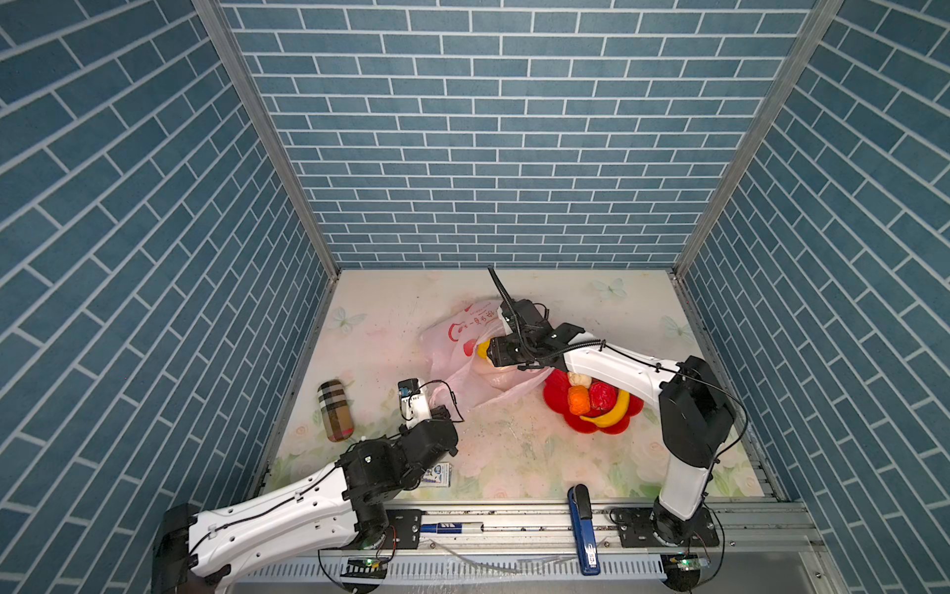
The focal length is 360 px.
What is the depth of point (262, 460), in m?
0.887
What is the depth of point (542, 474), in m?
0.827
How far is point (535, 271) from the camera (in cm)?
123.8
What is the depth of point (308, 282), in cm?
112.3
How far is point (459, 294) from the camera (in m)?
1.166
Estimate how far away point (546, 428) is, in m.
0.895
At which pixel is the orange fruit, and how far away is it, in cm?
(578, 394), 88.9 cm
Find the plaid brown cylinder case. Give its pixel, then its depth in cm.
(338, 417), 87.5 cm
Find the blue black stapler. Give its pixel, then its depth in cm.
(578, 491), 75.7 cm
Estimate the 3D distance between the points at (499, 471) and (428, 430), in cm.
34.8
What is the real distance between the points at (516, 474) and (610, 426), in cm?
24.7
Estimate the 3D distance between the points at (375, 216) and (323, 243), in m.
0.206
